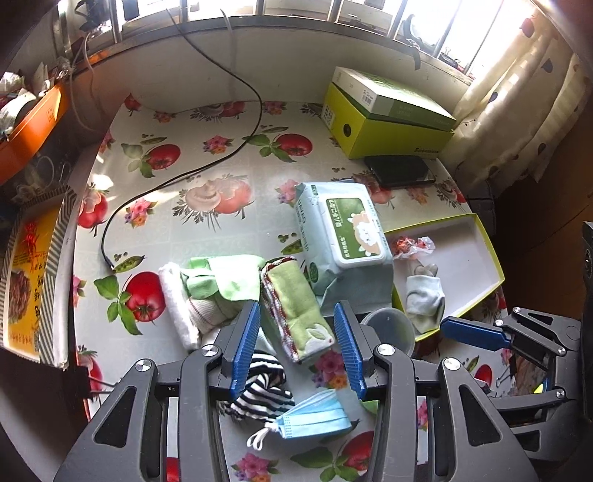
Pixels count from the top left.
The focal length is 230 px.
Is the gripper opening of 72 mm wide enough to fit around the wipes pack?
no

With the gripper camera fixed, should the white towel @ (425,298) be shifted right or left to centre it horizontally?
left

